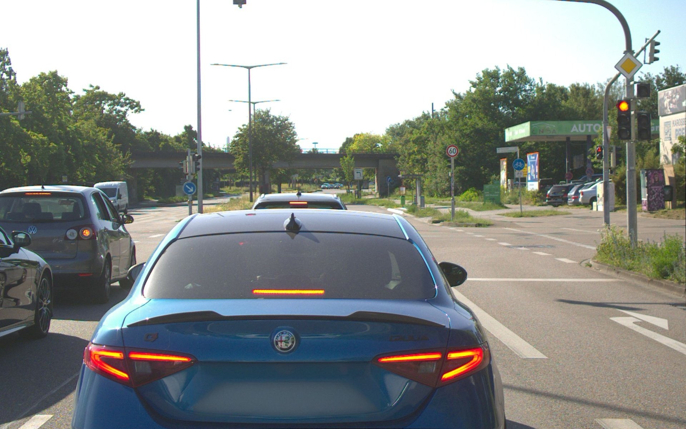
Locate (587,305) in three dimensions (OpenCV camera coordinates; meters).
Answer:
(3.39, 1.30, 16.83)

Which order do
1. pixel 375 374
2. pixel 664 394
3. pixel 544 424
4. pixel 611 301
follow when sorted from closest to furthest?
pixel 375 374, pixel 544 424, pixel 664 394, pixel 611 301

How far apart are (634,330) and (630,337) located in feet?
2.11

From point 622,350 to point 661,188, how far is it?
45.2 meters

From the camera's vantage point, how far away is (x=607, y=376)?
1026cm

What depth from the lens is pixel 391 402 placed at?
15.2ft

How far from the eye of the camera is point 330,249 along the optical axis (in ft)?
16.9

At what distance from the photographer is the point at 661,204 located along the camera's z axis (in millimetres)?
55549

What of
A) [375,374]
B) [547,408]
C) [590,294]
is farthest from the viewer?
[590,294]

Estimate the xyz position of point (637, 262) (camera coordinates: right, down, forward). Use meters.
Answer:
(5.43, 0.96, 22.40)

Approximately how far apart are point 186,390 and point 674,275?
16.2 m

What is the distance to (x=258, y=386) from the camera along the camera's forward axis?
447 cm

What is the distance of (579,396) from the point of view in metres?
9.22

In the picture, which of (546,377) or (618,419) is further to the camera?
(546,377)

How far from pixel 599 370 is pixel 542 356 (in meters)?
0.83

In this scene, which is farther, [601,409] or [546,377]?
[546,377]

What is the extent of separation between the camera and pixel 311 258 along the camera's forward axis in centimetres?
529

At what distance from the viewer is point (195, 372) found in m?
4.66

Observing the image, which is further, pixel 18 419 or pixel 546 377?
pixel 546 377

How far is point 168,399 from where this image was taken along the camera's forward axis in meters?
4.56

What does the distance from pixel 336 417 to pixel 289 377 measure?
23cm

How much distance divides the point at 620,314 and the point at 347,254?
435 inches

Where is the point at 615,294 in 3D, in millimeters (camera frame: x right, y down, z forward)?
(4153, 1273, 18536)
